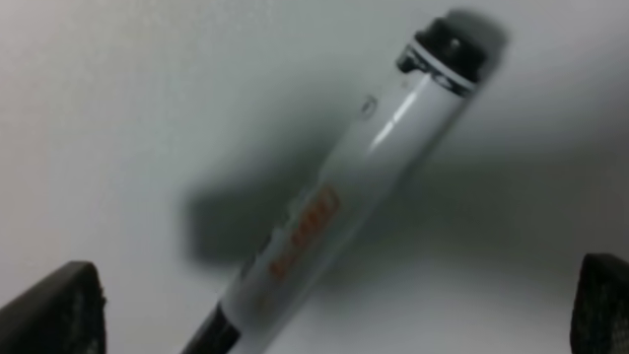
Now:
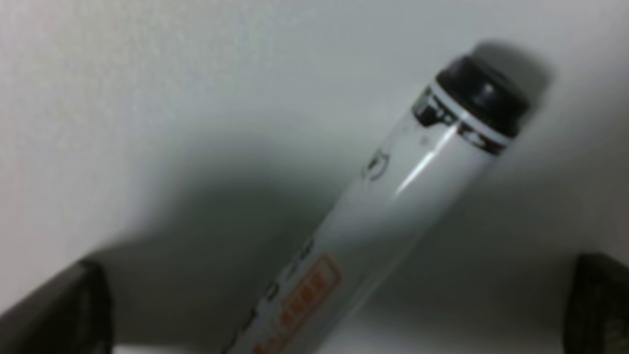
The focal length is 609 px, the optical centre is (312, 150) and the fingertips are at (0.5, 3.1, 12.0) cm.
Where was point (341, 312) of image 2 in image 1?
[340, 233]
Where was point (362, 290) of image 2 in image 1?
[357, 215]
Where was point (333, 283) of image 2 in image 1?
[333, 208]
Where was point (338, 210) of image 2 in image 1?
[338, 148]
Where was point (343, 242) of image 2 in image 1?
[341, 171]
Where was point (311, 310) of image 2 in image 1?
[316, 231]
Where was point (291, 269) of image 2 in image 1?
[299, 199]
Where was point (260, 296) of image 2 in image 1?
[273, 224]
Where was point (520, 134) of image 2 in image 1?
[483, 83]
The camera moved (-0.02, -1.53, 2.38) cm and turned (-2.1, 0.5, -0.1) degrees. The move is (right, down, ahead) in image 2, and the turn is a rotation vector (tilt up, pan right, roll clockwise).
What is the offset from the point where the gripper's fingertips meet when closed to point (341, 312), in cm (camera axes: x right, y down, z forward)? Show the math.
In image 1: (340, 233)
Lens distortion: small
With the camera's turn undone = (340, 233) rotated by (2.1, -0.5, 0.1) degrees = (334, 210)
Parallax in y = 210 - 312 = -102 px
Pixels from centre = 210 - 150 = 60 px
Depth = (focal length * move down - pixels from centre * move ahead) / parallax = (609 * (-1.53) - 60 * 2.38) / (-102) = (-931.77 - 142.8) / (-102) = -1074.57 / (-102) = 10.5 cm
Right of the camera = (x - centre x) * depth / focal length = (341 - 312) * 10.5 / 609 = 0.5 cm
Down from the camera = (y - centre y) * depth / focal length = (312 - 150) * 10.5 / 609 = 2.8 cm
From the fingertips = (right, down, depth) - fingertips = (0.5, 2.8, 10.5) - (0.5, 3.1, 12.0) = (0.0, -0.3, -1.5) cm
Between the fingers? yes
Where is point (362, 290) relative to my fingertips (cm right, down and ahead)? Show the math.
In image 1: (357, 215)
Lens distortion: small
With the camera's turn undone = (357, 215) rotated by (2.1, -0.5, 0.1) degrees = (351, 193)
Parallax in y = 193 - 290 = -97 px
Pixels from centre = 193 - 150 = 43 px
Depth = (focal length * move down - pixels from centre * move ahead) / parallax = (609 * (-1.53) - 43 * 2.38) / (-97) = (-931.77 - 102.34) / (-97) = -1034.11 / (-97) = 10.7 cm
Right of the camera = (x - centre x) * depth / focal length = (362 - 312) * 10.7 / 609 = 0.9 cm
Down from the camera = (y - centre y) * depth / focal length = (290 - 150) * 10.7 / 609 = 2.5 cm
From the fingertips = (right, down, depth) - fingertips = (0.9, 2.5, 10.7) - (0.5, 3.1, 12.0) = (0.4, -0.6, -1.3) cm
Between the fingers? maybe
